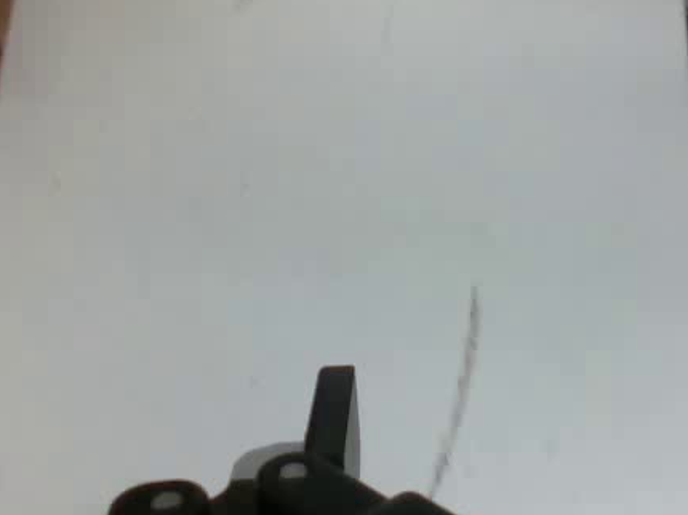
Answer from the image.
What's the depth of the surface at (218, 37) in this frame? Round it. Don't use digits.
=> Forty-nine centimetres
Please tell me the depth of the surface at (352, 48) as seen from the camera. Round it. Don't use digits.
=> Fifty centimetres
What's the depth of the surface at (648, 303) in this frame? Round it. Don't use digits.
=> Forty-seven centimetres
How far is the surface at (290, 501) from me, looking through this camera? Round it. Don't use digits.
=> Thirteen centimetres
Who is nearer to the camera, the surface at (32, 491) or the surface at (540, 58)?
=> The surface at (32, 491)
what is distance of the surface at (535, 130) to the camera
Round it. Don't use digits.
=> Fifty centimetres
